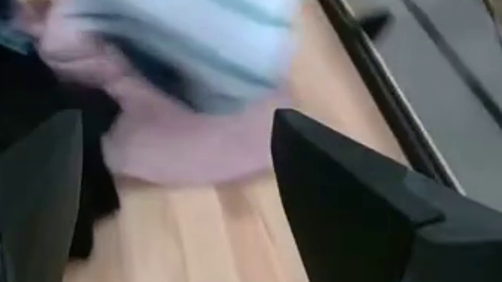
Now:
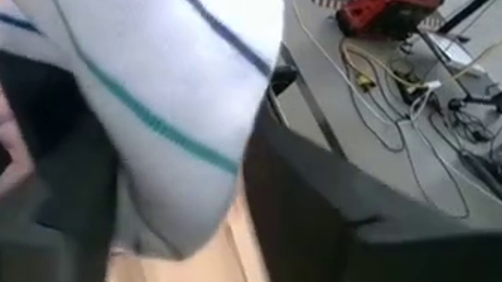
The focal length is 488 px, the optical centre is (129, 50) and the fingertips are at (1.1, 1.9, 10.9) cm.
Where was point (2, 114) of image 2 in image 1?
[109, 75]
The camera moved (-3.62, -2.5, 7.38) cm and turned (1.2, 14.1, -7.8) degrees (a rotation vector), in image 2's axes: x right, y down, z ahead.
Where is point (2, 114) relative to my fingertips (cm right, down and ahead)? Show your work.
Same point in image 1: (109, 75)
Lens distortion: small
Corrected for the turn = (109, 75) rotated by (-1.2, -14.1, 7.8) degrees = (-19, 75)
Shift in y = 75 - 114 = -39 px
Pixels from centre = 75 - 50 = 25 px
Depth = (focal length * move down - pixels from centre * move ahead) / shift = (488 * (-2.5) - 25 * 7.38) / (-39) = (-1220 - 184.5) / (-39) = -1404.5 / (-39) = 36.0 cm
Right of the camera = (x - centre x) * depth / focal length = (2 - 129) * 36.0 / 488 = -9.4 cm
Down from the camera = (y - centre y) * depth / focal length = (114 - 50) * 36.0 / 488 = 4.7 cm
From the fingertips = (right, down, depth) - fingertips = (-9.4, 4.7, 36.0) - (1.1, 1.9, 10.9) = (-10.5, 2.8, 25.1) cm
Is that point where the fingertips would close? no
